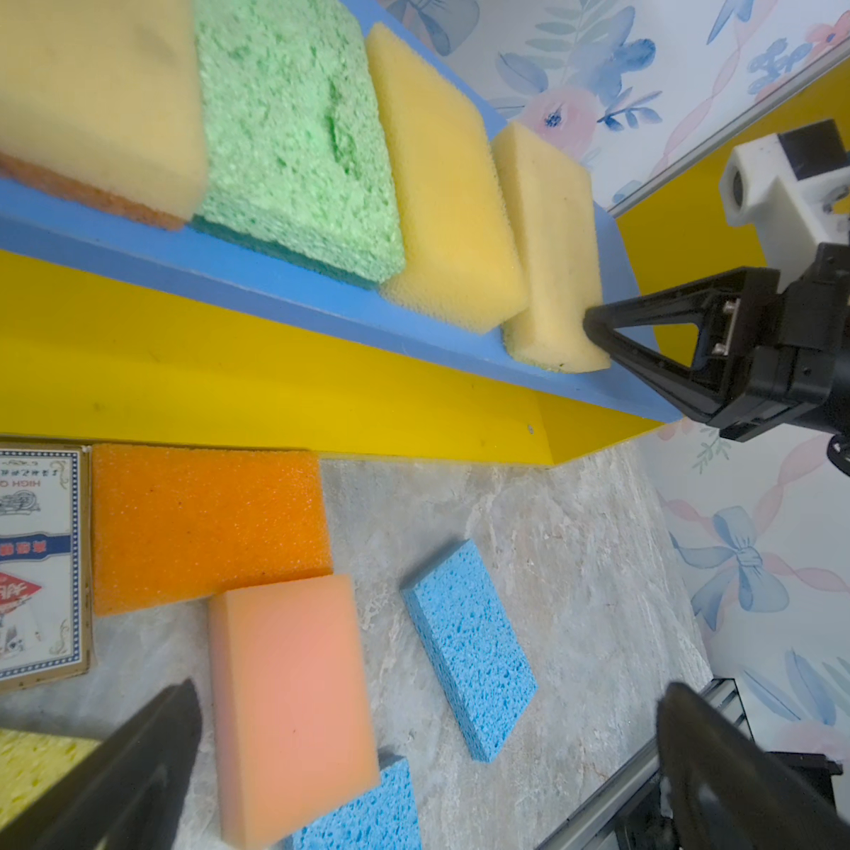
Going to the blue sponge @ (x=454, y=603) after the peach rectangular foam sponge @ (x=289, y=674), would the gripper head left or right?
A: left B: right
B
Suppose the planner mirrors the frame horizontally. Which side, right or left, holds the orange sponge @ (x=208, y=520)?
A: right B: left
A
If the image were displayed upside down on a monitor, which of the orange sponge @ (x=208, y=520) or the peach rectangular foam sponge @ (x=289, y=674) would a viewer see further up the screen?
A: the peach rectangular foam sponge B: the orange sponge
A
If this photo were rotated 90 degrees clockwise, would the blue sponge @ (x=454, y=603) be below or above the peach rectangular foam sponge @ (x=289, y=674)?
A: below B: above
A
